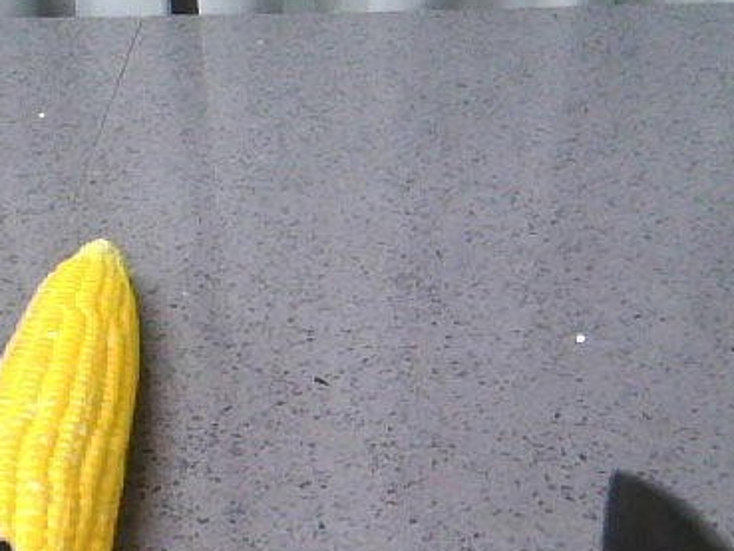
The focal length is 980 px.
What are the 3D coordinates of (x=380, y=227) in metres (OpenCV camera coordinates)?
(0.006, -0.022, 0.461)

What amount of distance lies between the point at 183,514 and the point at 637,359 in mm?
185

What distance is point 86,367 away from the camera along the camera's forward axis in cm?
31.4

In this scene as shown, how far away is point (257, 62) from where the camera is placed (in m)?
0.602

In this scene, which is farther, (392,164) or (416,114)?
(416,114)

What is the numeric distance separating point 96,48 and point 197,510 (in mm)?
385

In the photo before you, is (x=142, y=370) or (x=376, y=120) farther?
(x=376, y=120)

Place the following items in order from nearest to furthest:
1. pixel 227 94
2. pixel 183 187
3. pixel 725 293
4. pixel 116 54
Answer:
pixel 725 293 → pixel 183 187 → pixel 227 94 → pixel 116 54

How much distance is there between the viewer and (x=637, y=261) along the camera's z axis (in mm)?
441

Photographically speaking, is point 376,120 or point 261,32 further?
point 261,32

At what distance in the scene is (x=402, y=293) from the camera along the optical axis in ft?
1.381

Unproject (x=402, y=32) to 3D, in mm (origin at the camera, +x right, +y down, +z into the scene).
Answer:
(22, -155, 638)

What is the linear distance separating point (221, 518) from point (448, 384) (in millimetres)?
104

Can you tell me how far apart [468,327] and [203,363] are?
109 millimetres

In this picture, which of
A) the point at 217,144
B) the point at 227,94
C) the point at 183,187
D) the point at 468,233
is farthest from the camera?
the point at 227,94

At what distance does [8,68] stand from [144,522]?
0.374m

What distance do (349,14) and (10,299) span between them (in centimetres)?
33.9

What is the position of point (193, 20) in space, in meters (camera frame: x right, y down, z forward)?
(-0.115, -0.169, 0.655)

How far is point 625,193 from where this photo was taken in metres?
0.486

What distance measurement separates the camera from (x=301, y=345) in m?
0.393

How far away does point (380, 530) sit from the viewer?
0.319 m

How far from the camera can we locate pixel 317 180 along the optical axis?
1.623ft

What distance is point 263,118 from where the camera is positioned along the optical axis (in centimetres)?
54.7
